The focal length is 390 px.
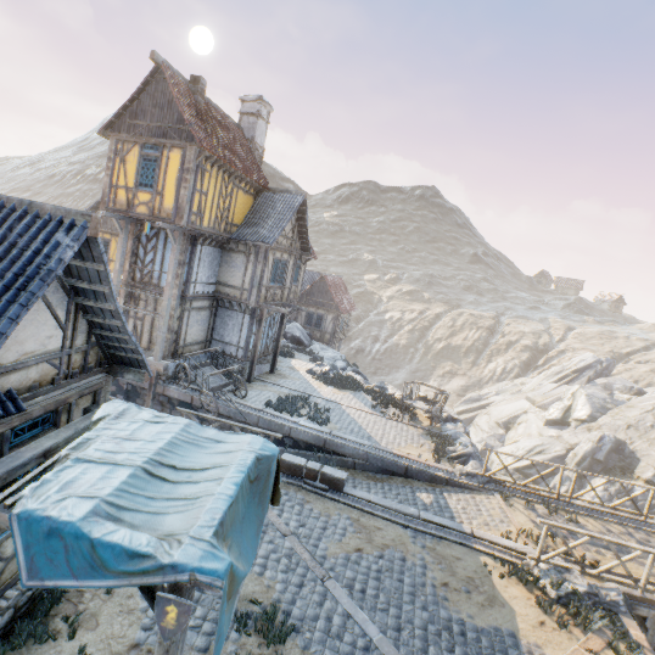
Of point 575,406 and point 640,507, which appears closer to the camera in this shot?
point 640,507

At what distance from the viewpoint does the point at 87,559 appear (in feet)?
13.6

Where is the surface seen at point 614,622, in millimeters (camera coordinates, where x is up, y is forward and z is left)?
(-6476, 9270, -6278)

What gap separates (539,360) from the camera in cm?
5786

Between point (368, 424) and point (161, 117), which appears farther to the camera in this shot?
point (368, 424)

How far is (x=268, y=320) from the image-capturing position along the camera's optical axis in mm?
21141

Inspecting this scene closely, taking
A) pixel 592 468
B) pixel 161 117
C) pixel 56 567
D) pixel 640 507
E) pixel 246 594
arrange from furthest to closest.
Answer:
1. pixel 592 468
2. pixel 640 507
3. pixel 161 117
4. pixel 246 594
5. pixel 56 567

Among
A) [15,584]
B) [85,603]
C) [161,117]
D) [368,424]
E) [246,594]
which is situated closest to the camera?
[15,584]

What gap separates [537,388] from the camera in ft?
151

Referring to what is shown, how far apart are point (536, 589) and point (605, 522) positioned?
577 cm

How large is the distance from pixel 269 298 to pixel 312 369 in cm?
607

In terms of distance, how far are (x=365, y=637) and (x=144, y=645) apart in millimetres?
3831

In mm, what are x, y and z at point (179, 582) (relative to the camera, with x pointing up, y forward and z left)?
(-2631, 4068, 1546)

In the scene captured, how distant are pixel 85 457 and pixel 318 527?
6.57 m

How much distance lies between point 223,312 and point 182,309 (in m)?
3.07

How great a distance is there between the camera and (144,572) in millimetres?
4069

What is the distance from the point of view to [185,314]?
17.4 m

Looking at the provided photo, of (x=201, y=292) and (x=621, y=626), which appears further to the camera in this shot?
(x=201, y=292)

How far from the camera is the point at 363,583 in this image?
341 inches

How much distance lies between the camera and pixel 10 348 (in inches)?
211

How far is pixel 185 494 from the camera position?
527cm

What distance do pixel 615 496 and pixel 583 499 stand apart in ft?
60.6

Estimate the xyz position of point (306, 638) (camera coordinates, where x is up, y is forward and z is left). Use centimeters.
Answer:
(-545, 709, 40)
